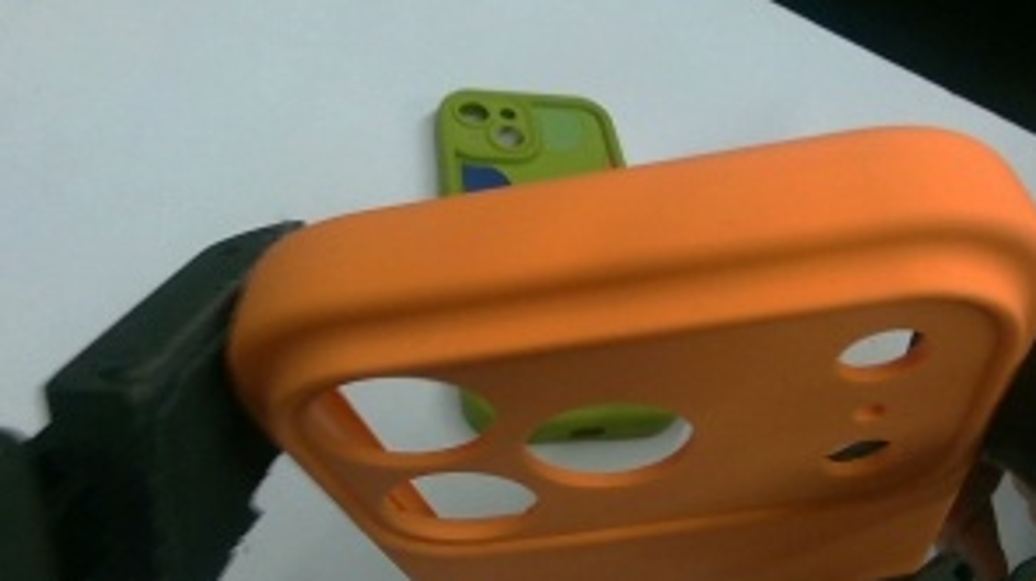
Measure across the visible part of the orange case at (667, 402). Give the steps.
Real span ~ 7.0 cm
Edge pixels: (303, 463), (1025, 344)
Apparent span = sqrt((1025 - 303)**2 + (463 - 344)**2) = 732 px
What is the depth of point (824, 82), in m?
0.402
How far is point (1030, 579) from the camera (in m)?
0.118
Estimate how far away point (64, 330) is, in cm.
22.4
